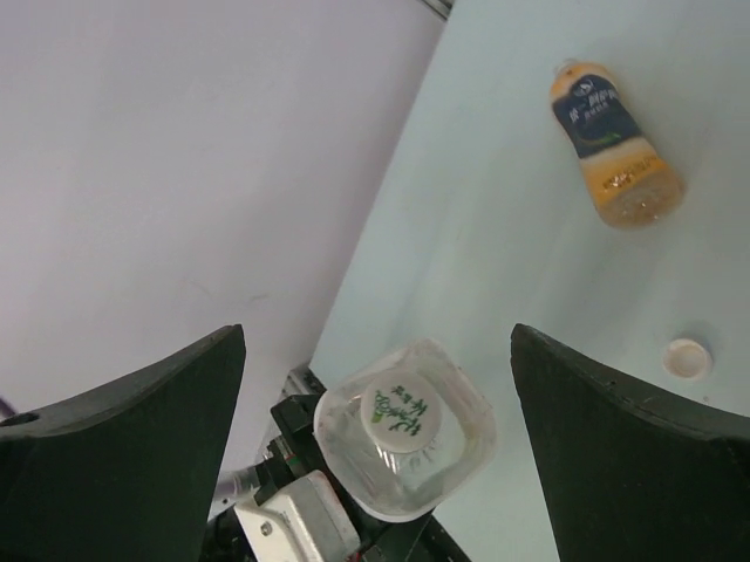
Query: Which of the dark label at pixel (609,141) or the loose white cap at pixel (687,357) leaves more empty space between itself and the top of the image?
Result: the loose white cap
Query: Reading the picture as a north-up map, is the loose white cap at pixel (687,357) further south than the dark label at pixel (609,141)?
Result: yes
